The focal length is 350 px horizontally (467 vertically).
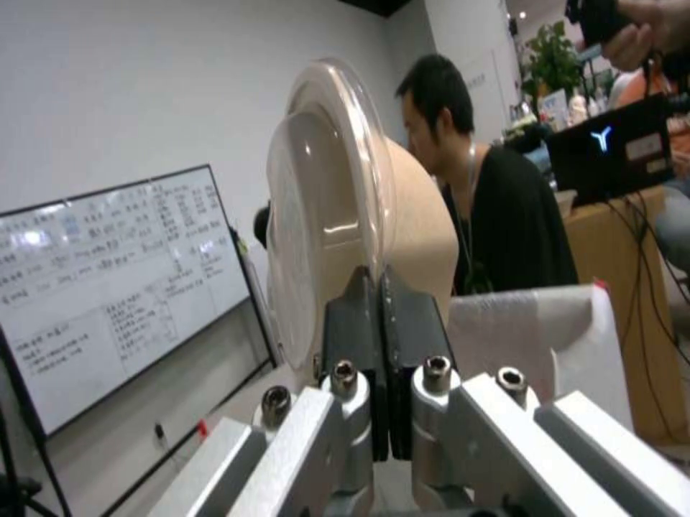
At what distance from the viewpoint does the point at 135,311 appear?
218.3 cm

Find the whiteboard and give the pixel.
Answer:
[115,287]

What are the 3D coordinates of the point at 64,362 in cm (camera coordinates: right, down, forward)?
(-150.6, 41.0, 185.5)

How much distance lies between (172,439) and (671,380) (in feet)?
9.144

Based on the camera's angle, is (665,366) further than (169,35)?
No

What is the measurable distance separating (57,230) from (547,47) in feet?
17.056

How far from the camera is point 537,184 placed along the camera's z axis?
1.048m

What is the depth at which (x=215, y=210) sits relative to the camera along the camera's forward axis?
2811 mm

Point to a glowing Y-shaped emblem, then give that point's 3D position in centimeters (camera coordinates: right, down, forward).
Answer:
[603, 136], at (96.1, -34.7, 128.2)

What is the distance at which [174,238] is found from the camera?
97.60 inches

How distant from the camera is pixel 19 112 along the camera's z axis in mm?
2026

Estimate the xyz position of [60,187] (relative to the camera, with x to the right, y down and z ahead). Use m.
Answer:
(-1.736, -0.342, 2.111)

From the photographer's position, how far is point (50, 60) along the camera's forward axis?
2191mm

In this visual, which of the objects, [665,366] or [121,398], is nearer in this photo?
[665,366]

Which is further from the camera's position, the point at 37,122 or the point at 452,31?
the point at 452,31

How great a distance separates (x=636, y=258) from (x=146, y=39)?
3.261 meters

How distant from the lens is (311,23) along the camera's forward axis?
4495 millimetres

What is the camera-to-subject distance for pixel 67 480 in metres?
1.964

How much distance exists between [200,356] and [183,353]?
0.140 m
